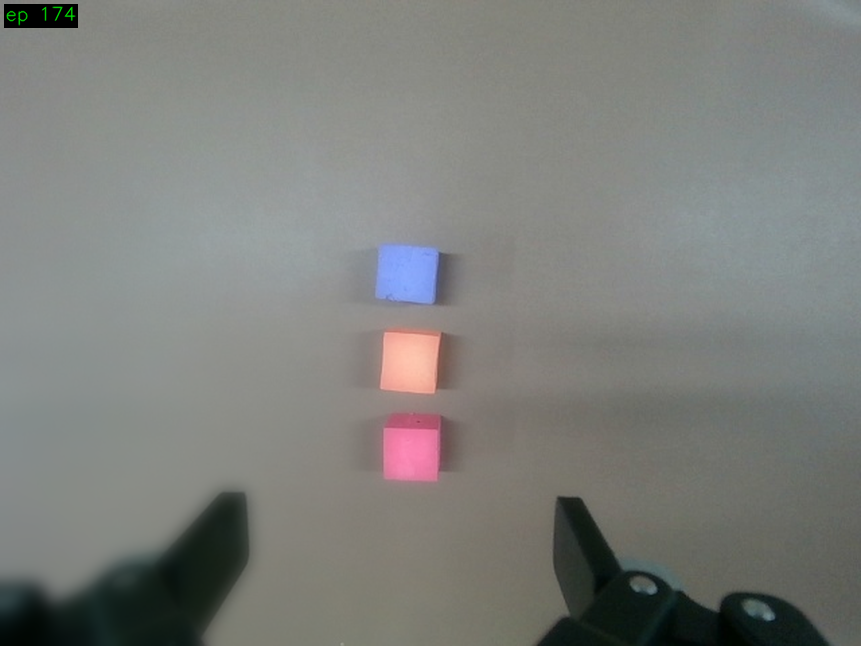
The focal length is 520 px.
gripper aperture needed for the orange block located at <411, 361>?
Roughly 6.0 centimetres.
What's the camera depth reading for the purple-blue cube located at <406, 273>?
It's roughly 55.1 centimetres from the lens.
